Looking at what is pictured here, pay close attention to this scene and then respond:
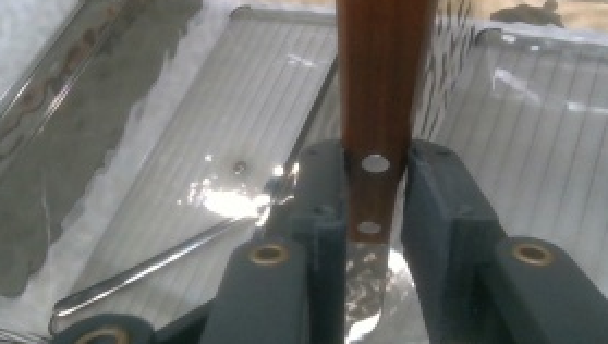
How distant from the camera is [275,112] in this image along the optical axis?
305 mm

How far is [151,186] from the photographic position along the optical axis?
1.028 ft

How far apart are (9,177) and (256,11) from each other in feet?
0.651

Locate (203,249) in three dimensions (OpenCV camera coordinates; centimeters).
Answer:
(-5.7, 4.4, 27.7)

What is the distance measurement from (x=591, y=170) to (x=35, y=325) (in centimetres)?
31.8

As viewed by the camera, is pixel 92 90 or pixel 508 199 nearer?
pixel 508 199

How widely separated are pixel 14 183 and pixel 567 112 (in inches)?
11.44

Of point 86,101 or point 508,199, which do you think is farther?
point 86,101

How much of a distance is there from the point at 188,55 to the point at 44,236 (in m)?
0.151

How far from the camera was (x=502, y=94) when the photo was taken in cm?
25.6

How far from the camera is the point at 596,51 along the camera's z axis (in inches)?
9.69

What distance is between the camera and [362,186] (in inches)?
3.50

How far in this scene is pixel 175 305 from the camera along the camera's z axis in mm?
267

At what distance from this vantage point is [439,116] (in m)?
0.254

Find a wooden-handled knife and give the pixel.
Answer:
[393,16]

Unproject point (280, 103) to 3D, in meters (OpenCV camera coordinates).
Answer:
(-0.015, -0.045, 0.307)

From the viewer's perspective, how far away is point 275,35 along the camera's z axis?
1.107ft

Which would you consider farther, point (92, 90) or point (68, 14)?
point (68, 14)
